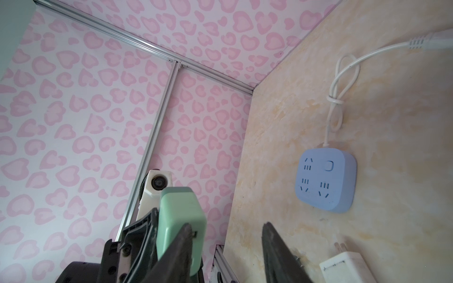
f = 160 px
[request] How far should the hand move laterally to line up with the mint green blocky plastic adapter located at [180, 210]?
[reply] I'd say 2.9 centimetres to the left.
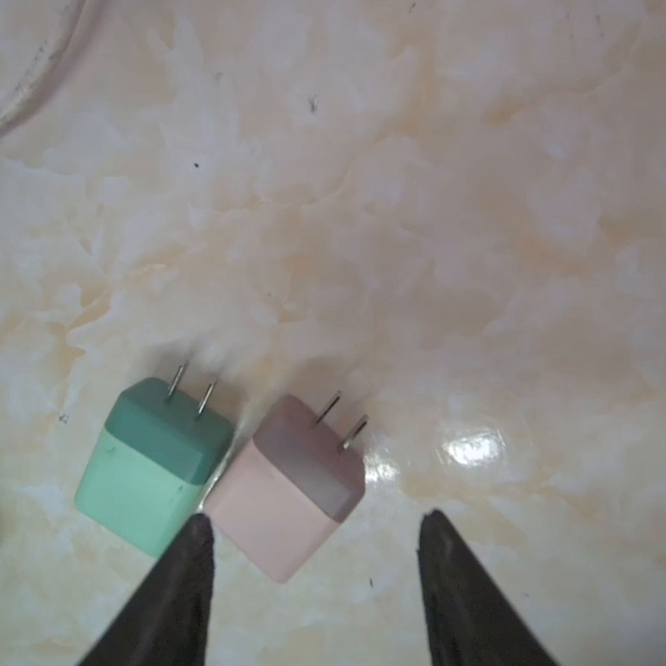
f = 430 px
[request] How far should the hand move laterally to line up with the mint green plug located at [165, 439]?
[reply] I'd say 5.2 centimetres to the left.
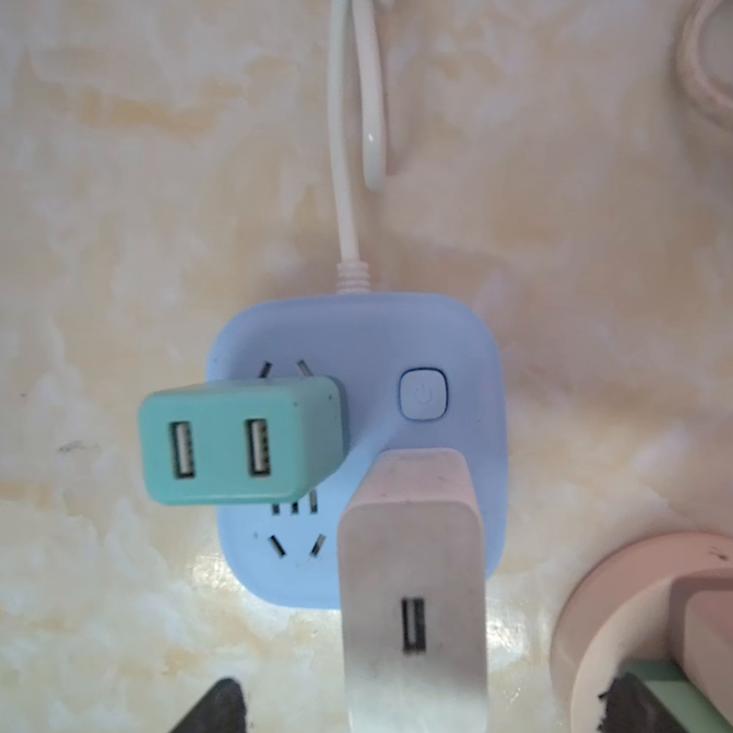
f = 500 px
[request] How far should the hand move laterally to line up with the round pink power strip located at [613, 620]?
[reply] I'd say 6.4 centimetres to the right.
